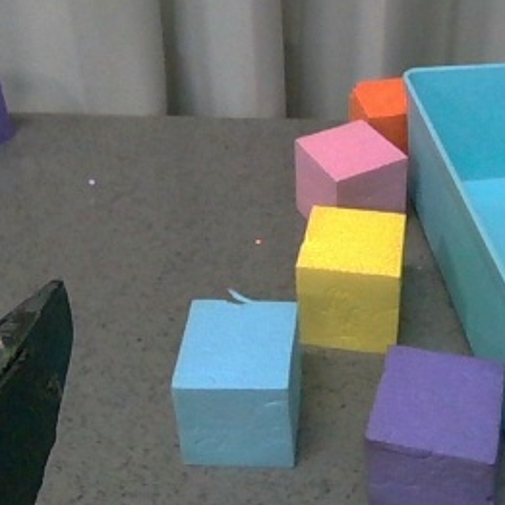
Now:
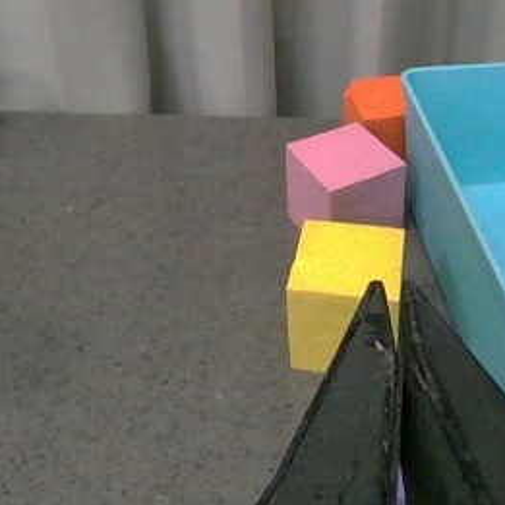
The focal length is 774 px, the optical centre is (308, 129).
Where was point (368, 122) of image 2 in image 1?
[372, 120]
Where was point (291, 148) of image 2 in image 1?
[299, 142]
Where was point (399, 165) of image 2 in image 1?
[401, 158]
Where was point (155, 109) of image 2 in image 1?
[171, 110]
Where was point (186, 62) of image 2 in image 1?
[201, 66]
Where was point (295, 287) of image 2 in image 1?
[303, 265]
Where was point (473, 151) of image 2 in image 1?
[471, 148]
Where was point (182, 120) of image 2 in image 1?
[197, 121]
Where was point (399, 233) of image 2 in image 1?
[400, 217]
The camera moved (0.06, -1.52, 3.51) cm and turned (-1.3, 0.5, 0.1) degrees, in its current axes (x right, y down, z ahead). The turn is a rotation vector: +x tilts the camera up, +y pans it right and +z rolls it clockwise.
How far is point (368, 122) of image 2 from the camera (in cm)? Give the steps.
Same point in image 1: (372, 120)
Lens distortion: small
Corrected for the turn = (372, 120) rotated by (1.3, -0.5, -0.1) degrees = (365, 102)
Disparity in y = 102 - 122 = -20 px
Pixels from centre = 102 - 129 = -27 px
Depth = (focal length · move down - pixels from centre · move ahead) / disparity = (774 · (-1.52) - (-27) · 3.51) / (-20) = (-1176.48 - (-94.77)) / (-20) = -1081.71 / (-20) = 54.1 cm
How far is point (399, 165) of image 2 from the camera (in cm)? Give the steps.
Same point in image 1: (401, 158)
Lens distortion: small
Corrected for the turn = (401, 158) rotated by (1.3, -0.5, -0.1) degrees = (394, 140)
Disparity in y = 140 - 165 = -25 px
Pixels from centre = 140 - 129 = 11 px
Depth = (focal length · move down - pixels from centre · move ahead) / disparity = (774 · (-1.52) - 11 · 3.51) / (-25) = (-1176.48 - 38.61) / (-25) = -1215.09 / (-25) = 48.6 cm
